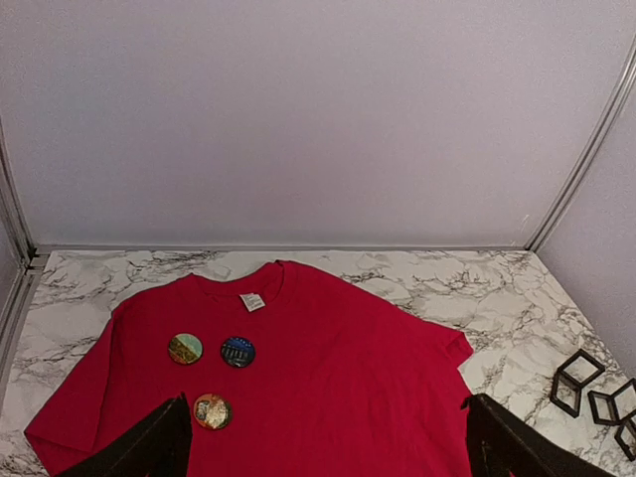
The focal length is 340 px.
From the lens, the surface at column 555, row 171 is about 68.1 cm away.
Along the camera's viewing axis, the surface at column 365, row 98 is 46.5 cm out.
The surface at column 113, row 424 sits 28.1 cm from the camera.
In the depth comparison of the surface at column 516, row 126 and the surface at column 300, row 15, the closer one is the surface at column 300, row 15.
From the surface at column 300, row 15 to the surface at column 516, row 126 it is 46.4 cm.
